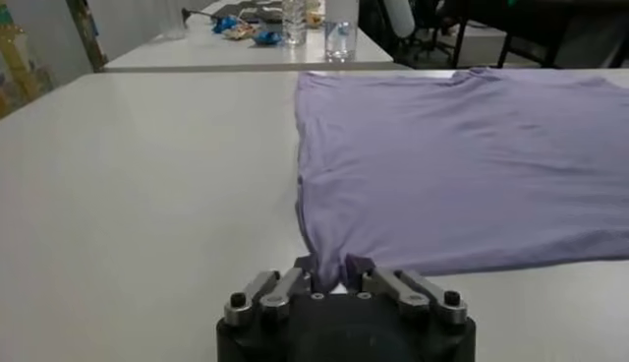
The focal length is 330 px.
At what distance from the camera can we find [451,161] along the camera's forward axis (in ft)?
1.118

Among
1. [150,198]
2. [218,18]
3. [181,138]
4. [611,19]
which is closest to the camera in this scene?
[150,198]

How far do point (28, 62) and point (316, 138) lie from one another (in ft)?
2.084

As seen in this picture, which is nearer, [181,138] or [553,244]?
[553,244]

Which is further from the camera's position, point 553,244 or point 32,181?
point 32,181

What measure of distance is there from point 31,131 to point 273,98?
315mm

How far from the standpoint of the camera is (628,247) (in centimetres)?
24.0

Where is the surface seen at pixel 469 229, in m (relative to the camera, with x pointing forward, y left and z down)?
(0.258, -0.124, 0.035)

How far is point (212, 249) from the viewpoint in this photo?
0.802 feet

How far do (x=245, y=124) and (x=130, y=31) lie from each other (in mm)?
2246

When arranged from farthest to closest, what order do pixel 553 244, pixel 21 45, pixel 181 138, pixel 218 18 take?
pixel 218 18
pixel 21 45
pixel 181 138
pixel 553 244

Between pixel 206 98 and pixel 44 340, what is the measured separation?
382 mm

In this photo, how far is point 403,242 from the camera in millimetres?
258

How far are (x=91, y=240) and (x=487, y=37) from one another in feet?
16.655

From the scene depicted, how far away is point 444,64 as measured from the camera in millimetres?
3375

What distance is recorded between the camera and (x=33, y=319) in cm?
19.7

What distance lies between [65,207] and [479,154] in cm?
41.1

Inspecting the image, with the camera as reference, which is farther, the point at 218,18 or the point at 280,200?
the point at 218,18

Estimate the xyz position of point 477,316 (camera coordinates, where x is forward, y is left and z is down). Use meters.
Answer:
(0.197, -0.100, 0.080)

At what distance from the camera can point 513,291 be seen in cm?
21.1

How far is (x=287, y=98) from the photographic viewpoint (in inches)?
19.53

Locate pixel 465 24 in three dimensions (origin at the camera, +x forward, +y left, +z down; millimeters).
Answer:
(2778, -1303, -1398)

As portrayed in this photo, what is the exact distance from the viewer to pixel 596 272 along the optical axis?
0.222 metres
